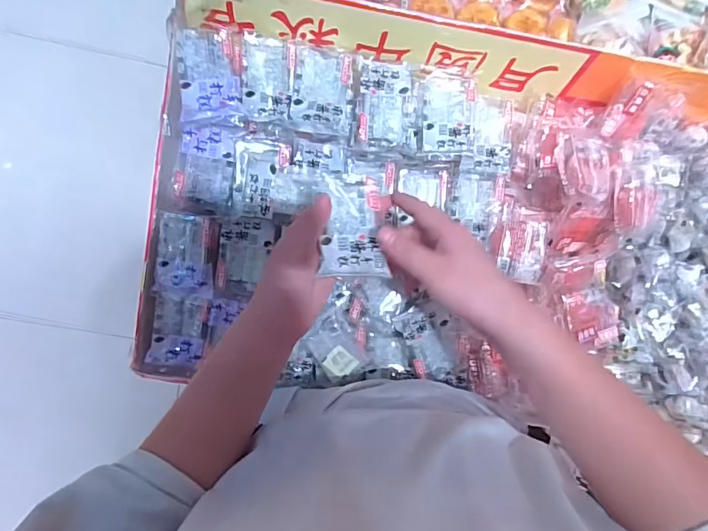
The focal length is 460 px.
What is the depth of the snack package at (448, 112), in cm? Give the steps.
Edge pixels: (446, 71), (441, 154)
Actual span ≈ 9.7 cm
Apparent span = √((446 − 441)² + (154 − 71)²) = 83 px
Depth = focal length × actual span / apparent span = 460 × 9.7 / 83 = 53.8 cm
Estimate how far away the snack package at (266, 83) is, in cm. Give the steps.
Edge pixels: (267, 38), (265, 121)
Actual span ≈ 9.4 cm
Apparent span = √((267 − 265)² + (121 − 38)²) = 83 px
Depth = focal length × actual span / apparent span = 460 × 9.4 / 83 = 52.1 cm
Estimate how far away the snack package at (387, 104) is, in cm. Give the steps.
Edge pixels: (386, 62), (380, 151)
Actual span ≈ 10.1 cm
Apparent span = √((386 − 380)² + (151 − 62)²) = 89 px
Depth = focal length × actual span / apparent span = 460 × 10.1 / 89 = 52.2 cm
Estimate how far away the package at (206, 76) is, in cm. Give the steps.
Edge pixels: (206, 31), (211, 121)
Actual span ≈ 9.9 cm
Apparent span = √((211 − 206)² + (121 − 31)²) = 90 px
Depth = focal length × actual span / apparent span = 460 × 9.9 / 90 = 50.6 cm
